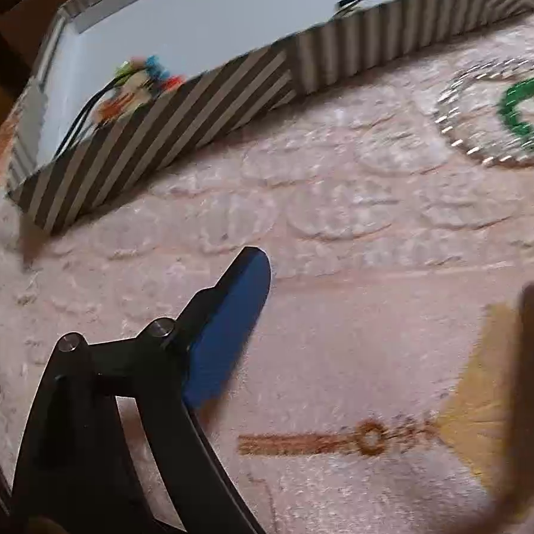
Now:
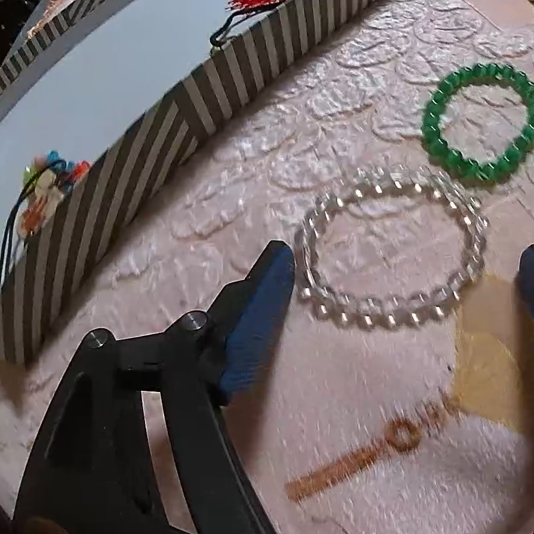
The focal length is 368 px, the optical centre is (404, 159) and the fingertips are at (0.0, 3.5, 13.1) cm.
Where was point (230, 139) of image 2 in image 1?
[327, 103]
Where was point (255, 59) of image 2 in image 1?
[375, 37]
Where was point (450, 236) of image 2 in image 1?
[500, 268]
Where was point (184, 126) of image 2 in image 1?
[285, 76]
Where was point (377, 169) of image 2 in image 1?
[458, 179]
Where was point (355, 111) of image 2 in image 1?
[455, 118]
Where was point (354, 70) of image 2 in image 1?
[466, 78]
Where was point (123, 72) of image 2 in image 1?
[242, 9]
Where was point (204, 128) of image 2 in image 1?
[305, 85]
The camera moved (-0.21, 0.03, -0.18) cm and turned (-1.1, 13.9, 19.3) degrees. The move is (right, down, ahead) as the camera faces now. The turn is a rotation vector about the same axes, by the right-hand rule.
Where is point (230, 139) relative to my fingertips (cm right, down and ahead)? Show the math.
In image 1: (327, 103)
Lens distortion: too large to triangulate
Depth ≈ 15.2 cm
Right of the camera ≈ -7.8 cm
Down from the camera ≈ -0.9 cm
From the fingertips = (right, down, depth) − fingertips = (-7.8, -0.9, 15.2) − (0.0, 3.5, 13.1) = (-7.8, -4.4, 2.1) cm
Between the fingers? no
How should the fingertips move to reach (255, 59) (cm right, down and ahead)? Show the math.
In image 1: (375, 37)
Lens distortion: too large to triangulate
Depth ≈ 15.3 cm
Right of the camera ≈ -6.8 cm
Down from the camera ≈ -4.5 cm
From the fingertips = (right, down, depth) − fingertips = (-6.8, -4.5, 15.3) − (0.0, 3.5, 13.1) = (-6.8, -8.0, 2.2) cm
Between the fingers? no
